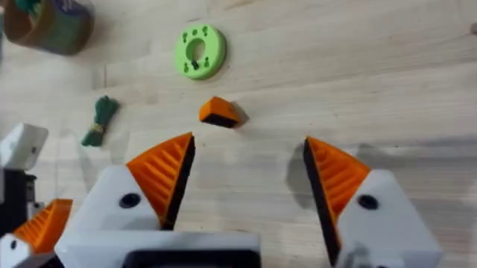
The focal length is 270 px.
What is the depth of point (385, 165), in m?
0.320
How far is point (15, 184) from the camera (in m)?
0.352
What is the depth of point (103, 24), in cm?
56.3
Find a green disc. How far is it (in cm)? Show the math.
Pixel: (197, 68)
Edges: (200, 24), (200, 79)
Apparent size = 79 − 24 = 55 px
True size ≈ 8.7 cm
Distance from the camera = focal length × true size / apparent size = 270 × 8.7 / 55 = 42.7 cm
